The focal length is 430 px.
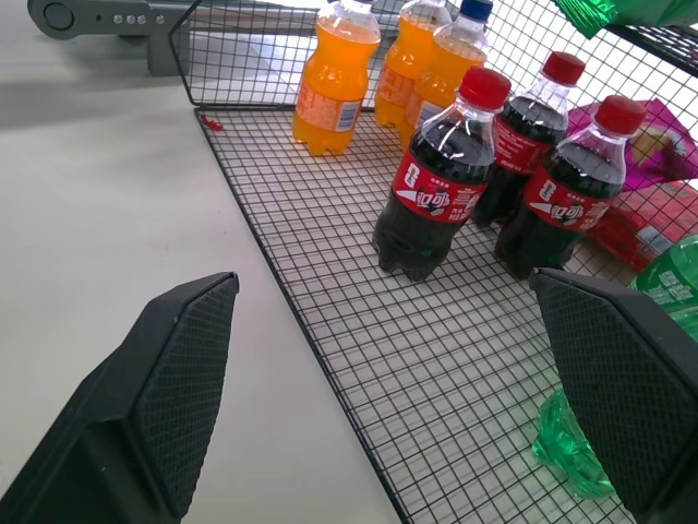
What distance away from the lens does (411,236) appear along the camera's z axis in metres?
0.32

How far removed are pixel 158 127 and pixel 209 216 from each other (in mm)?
131

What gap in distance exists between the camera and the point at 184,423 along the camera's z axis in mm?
70

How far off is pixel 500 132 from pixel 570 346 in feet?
1.04

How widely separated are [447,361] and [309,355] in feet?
0.33

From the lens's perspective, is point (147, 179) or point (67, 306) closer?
point (67, 306)

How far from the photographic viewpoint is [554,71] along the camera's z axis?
1.119 ft

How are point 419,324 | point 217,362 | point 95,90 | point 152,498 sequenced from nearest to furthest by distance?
point 152,498 → point 217,362 → point 419,324 → point 95,90

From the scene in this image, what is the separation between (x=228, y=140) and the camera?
42.4 cm

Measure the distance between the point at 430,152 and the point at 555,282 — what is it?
0.672 feet

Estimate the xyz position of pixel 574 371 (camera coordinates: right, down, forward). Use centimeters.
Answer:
(4.6, 2.2, 8.4)

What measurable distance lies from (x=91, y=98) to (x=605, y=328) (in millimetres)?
468

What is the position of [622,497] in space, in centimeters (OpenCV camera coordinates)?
(4.7, 4.0, 7.1)

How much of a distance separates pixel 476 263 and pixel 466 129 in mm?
152

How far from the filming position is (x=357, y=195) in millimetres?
416

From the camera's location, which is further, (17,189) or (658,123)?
(658,123)

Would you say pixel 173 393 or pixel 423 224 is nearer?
pixel 173 393

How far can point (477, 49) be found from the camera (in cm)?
40.7

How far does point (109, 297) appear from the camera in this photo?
26.5 cm

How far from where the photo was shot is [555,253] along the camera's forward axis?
0.36 meters

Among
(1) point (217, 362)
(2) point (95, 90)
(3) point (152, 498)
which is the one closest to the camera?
(3) point (152, 498)

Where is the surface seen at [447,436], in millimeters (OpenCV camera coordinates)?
(65, 109, 265)

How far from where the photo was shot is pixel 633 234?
0.42m
